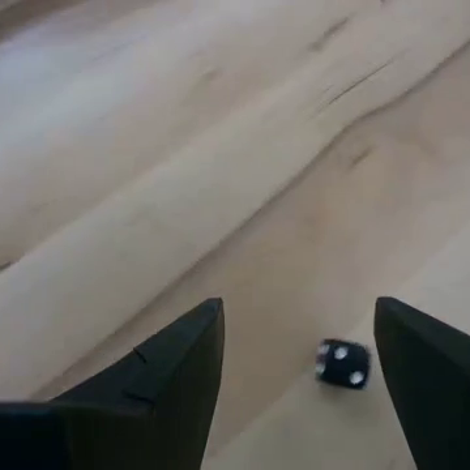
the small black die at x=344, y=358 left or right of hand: Right
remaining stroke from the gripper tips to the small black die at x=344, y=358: 0.01 metres
